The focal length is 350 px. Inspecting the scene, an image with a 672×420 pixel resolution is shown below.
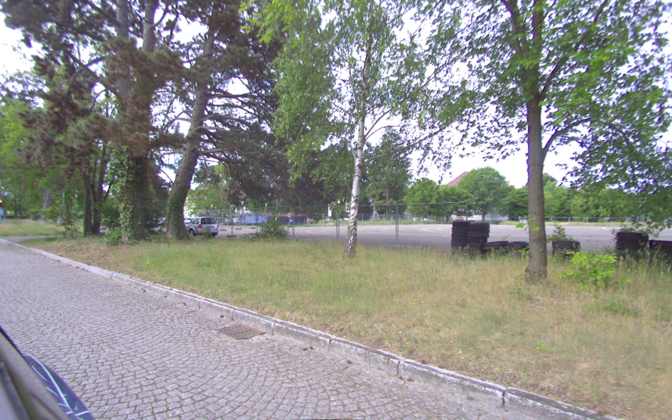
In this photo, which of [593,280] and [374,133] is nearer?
[593,280]

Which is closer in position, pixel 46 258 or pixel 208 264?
pixel 208 264

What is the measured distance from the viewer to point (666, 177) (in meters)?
7.99

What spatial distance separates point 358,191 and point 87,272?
826 cm

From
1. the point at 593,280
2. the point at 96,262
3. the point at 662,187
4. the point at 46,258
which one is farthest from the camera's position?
the point at 46,258

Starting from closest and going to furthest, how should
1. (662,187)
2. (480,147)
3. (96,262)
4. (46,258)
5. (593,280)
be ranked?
(593,280)
(480,147)
(662,187)
(96,262)
(46,258)

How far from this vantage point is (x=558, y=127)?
6528 millimetres

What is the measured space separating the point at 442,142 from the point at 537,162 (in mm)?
4346

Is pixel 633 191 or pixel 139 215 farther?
pixel 139 215

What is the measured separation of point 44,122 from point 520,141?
16.4 m

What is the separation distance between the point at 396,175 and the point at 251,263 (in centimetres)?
482

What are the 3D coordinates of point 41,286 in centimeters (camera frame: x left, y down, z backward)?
(638, 167, -770)

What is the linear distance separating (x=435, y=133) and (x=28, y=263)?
14.2 m

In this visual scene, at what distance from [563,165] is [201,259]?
9013 millimetres

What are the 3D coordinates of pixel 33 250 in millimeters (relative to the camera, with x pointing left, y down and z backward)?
(13645, 1876, -16004)

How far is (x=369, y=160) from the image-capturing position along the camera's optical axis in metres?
10.1

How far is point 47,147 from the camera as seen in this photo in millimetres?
13976

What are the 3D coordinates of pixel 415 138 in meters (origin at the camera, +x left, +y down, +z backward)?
(-2.48, -2.00, -10.25)

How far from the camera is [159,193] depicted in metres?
21.4

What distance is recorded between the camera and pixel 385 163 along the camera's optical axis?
10.6 m

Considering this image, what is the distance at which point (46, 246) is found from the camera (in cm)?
1764

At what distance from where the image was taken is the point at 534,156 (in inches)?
244

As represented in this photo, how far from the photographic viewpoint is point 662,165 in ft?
23.3
